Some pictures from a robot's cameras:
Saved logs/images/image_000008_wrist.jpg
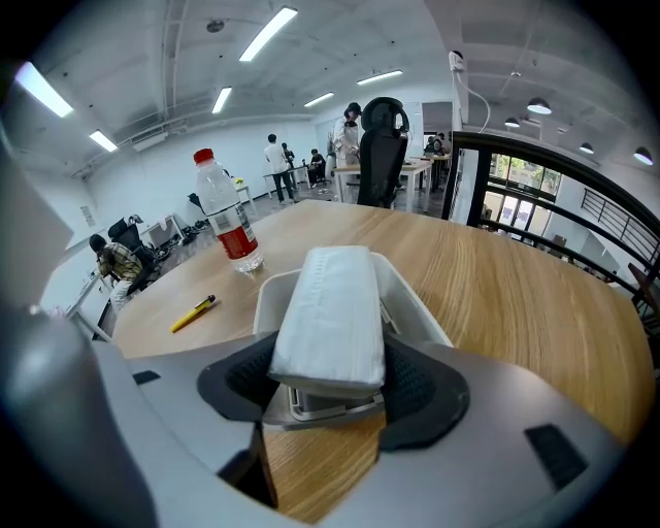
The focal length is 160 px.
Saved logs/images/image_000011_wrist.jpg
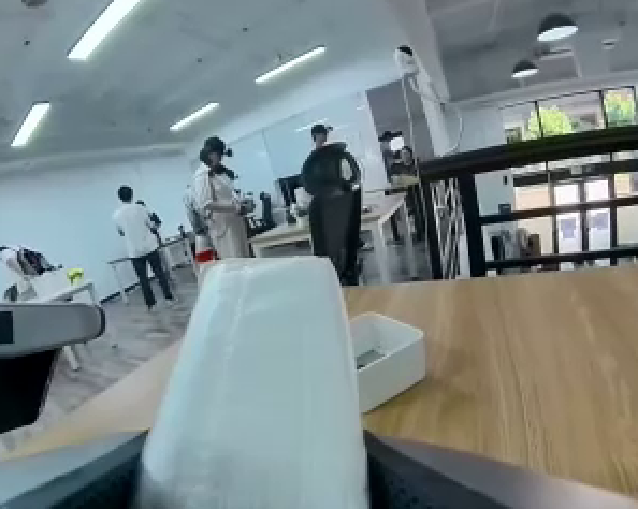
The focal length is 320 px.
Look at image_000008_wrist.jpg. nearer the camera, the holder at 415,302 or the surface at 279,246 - the holder at 415,302
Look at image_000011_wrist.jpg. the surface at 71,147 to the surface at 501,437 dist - 21.2 feet
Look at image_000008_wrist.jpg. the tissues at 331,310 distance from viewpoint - 0.3 feet
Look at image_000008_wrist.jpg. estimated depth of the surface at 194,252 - 7.9 feet
